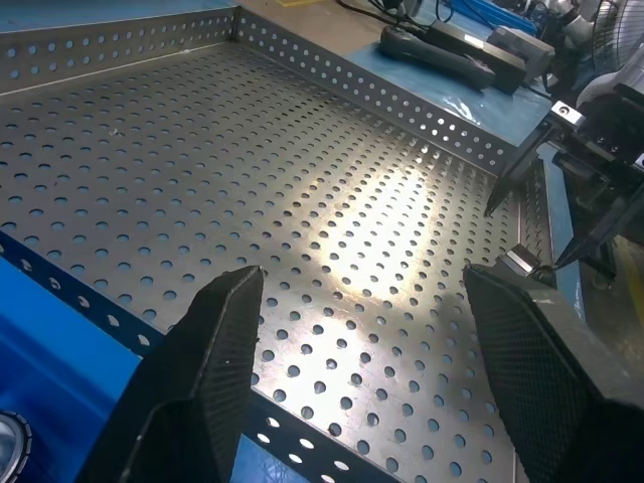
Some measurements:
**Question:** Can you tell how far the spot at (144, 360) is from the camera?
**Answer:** It's roughly 0.07 metres from the lens.

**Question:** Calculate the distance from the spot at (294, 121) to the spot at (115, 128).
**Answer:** Somewhere around 0.16 metres.

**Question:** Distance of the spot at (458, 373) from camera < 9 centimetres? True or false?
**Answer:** false

